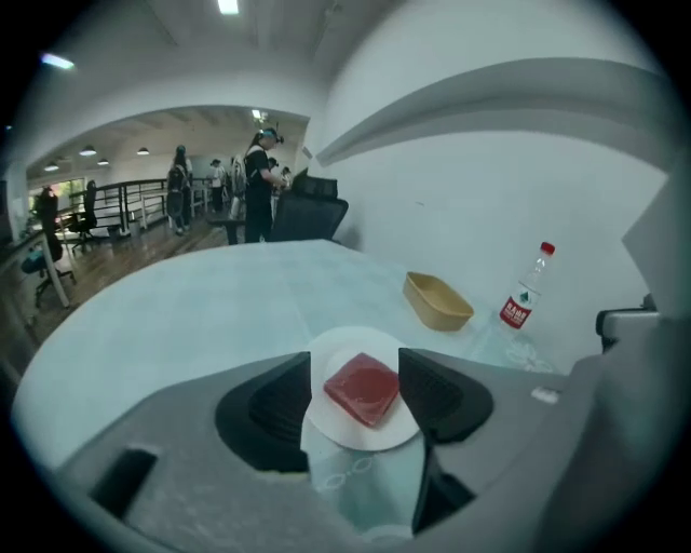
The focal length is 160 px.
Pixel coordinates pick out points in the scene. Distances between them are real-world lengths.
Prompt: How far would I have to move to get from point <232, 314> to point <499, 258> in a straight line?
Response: Best guess: 26.5 inches.

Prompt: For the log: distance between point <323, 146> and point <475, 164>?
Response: Just about 71.0 inches.

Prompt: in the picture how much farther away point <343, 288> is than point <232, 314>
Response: Roughly 5.1 inches.

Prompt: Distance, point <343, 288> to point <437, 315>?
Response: That's roughly 7.3 inches.

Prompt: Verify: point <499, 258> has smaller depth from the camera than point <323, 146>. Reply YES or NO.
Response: YES.

